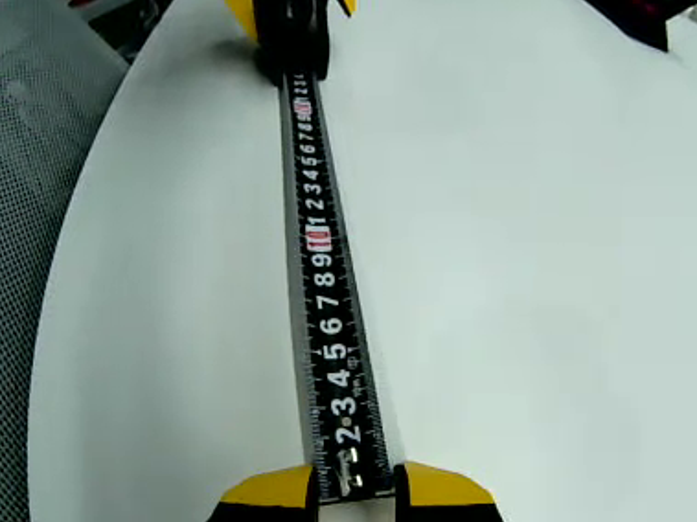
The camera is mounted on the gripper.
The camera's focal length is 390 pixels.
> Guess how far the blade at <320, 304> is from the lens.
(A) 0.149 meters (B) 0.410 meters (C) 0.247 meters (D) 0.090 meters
A
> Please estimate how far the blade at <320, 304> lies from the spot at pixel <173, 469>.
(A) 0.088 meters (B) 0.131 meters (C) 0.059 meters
A
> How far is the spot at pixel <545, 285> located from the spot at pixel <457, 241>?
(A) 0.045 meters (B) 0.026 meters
A
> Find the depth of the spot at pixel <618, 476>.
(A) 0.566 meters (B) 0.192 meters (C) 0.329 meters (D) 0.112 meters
D
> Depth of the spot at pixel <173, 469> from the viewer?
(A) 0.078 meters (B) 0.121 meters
B
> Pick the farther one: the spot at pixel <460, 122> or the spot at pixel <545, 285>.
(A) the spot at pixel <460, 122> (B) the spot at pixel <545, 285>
A
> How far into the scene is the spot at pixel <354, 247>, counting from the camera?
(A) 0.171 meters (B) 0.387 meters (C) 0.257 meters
A
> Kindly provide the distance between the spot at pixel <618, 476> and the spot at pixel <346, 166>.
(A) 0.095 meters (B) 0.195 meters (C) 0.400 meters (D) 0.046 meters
B
